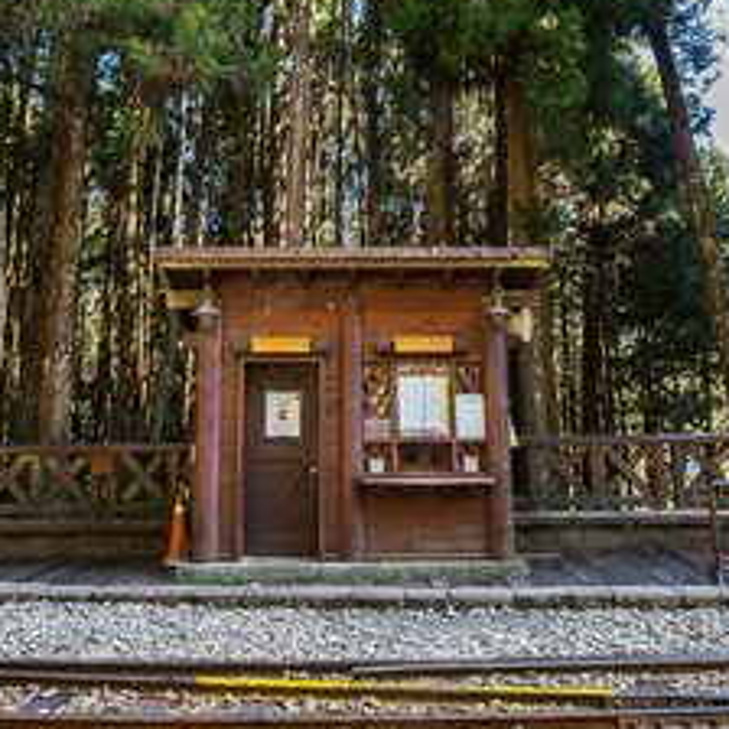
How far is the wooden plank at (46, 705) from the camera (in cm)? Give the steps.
Edges: (22, 708), (69, 701)
Actual size ≈ 30.2 cm
Size in the image = sqrt((69 - 22)^2 + (708 - 701)^2) = 48 px
Focal length ≈ 760 px
Distance from the camera = focal length * actual size / size in the image = 760 * 30.2 / 48 = 478.2 cm
